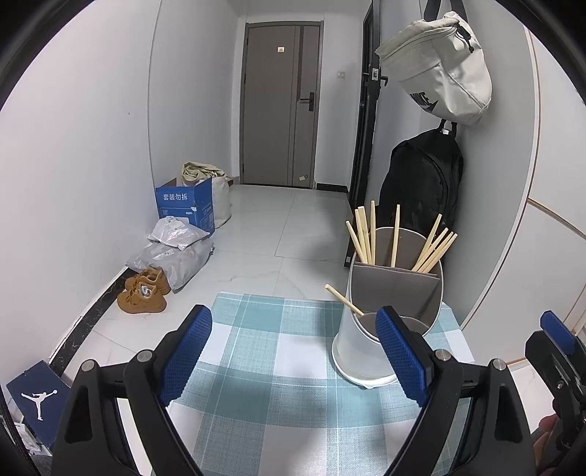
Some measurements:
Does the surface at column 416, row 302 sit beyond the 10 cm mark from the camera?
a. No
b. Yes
b. Yes
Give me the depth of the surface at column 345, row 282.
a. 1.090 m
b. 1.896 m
a. 1.090 m
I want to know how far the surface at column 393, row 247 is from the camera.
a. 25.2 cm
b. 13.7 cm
a. 25.2 cm
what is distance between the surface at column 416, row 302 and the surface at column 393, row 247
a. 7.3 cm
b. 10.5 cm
a. 7.3 cm
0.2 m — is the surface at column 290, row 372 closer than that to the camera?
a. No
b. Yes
a. No
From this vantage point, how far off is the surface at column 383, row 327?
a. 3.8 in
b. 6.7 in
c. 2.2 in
a. 3.8 in
